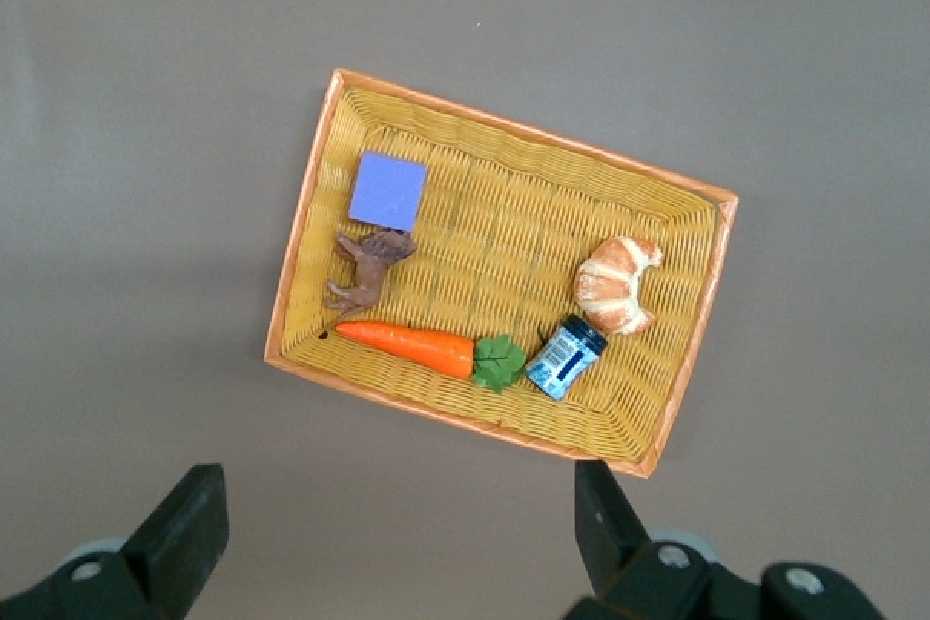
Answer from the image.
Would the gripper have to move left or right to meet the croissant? Right
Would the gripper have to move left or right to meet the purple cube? Left
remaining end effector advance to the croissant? 40 centimeters
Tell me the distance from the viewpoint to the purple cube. 53 centimeters
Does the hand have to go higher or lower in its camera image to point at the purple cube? Up
